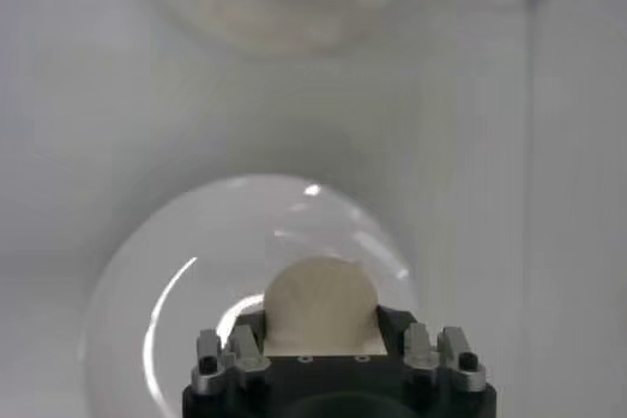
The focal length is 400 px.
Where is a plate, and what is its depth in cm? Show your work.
Location: (190, 248)
Opposite edges: (87, 367), (371, 216)
Span in the image = √((371 − 87)² + (367 − 216)²) = 322 px
Actual span ≈ 28.2 cm
Depth = focal length × actual span ÷ span in the image = 400 × 28.2 ÷ 322 = 35.0 cm
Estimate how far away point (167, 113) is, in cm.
35.6
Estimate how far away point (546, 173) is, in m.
0.476
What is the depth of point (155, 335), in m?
0.349
